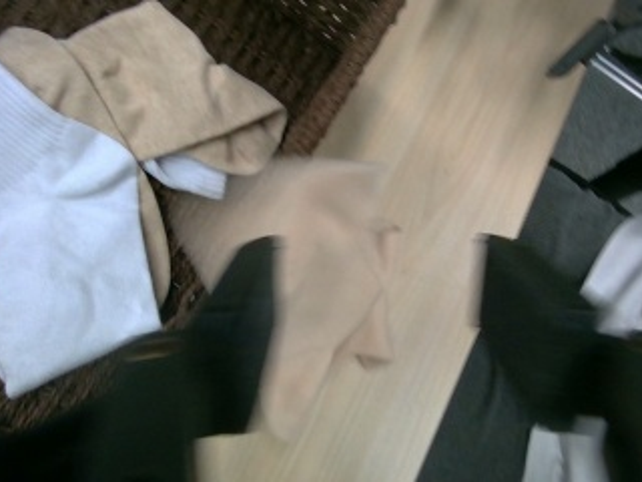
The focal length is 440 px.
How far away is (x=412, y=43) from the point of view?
1.051ft

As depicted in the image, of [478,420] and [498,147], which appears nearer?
[498,147]

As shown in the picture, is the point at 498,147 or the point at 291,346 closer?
the point at 291,346

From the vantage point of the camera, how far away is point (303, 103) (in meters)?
0.287

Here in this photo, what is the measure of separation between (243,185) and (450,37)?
0.199 metres

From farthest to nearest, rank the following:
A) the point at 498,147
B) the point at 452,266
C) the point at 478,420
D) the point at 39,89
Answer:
1. the point at 478,420
2. the point at 498,147
3. the point at 452,266
4. the point at 39,89

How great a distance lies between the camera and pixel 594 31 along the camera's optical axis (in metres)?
0.243

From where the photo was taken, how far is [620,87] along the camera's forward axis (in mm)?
1148

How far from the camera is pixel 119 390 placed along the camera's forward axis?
2.34 inches

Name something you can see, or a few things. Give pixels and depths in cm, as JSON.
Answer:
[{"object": "blurred beige sock", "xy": [330, 272], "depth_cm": 28.5}, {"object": "white sock", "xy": [41, 231], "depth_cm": 23.0}]

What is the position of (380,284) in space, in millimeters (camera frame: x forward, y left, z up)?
(292, -40, -29)

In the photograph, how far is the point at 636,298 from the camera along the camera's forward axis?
0.365 meters

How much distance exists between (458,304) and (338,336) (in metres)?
0.090

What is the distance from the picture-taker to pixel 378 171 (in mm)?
302

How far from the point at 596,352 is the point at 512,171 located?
0.292 m

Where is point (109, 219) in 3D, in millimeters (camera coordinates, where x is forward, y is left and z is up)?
(241, 115, 11)

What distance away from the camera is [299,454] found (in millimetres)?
268
